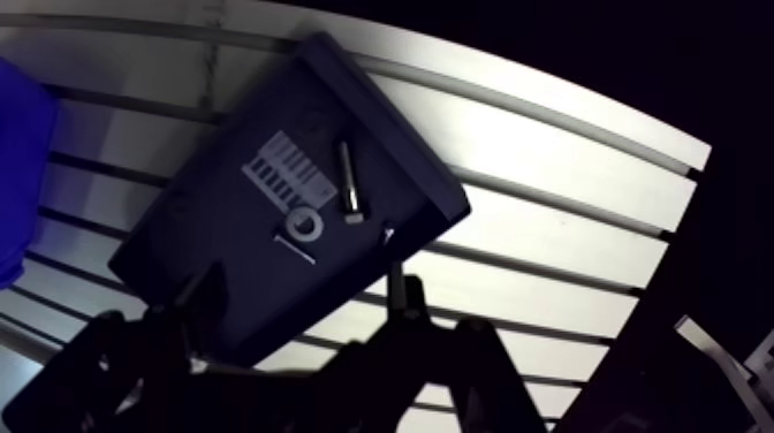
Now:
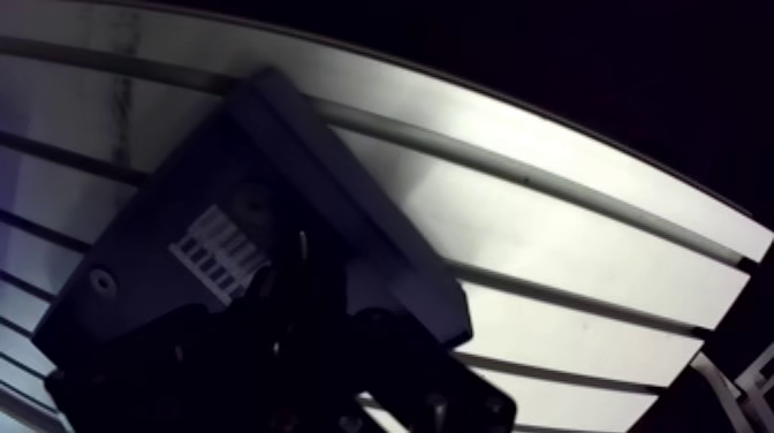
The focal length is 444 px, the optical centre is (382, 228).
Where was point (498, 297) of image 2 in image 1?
[491, 197]
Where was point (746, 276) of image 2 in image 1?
[694, 184]
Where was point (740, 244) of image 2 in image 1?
[684, 156]
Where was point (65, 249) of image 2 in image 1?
[144, 186]
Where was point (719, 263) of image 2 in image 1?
[665, 170]
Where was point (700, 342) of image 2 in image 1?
[665, 244]
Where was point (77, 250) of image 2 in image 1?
[156, 185]
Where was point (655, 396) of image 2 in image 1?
[635, 300]
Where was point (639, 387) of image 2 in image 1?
[620, 289]
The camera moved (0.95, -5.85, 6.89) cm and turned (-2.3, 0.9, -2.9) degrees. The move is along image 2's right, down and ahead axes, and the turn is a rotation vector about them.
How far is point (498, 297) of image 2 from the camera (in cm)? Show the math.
Same point in image 1: (491, 197)
Lens distortion: small
Without the rotation = (491, 197) rotated by (2.3, -0.9, 2.9) degrees = (486, 185)
Parallax in y = 185 - 297 = -112 px
Pixels from centre = 185 - 228 = -43 px
Depth = (focal length × move down - pixels from centre × move ahead) / parallax = (444 × (-5.85) - (-43) × 6.89) / (-112) = (-2597.4 - (-296.27)) / (-112) = -2301.13 / (-112) = 20.5 cm
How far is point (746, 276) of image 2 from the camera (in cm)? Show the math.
Same point in image 1: (694, 184)
Lens distortion: too large to triangulate
Depth by eye ≈ 18.8 cm
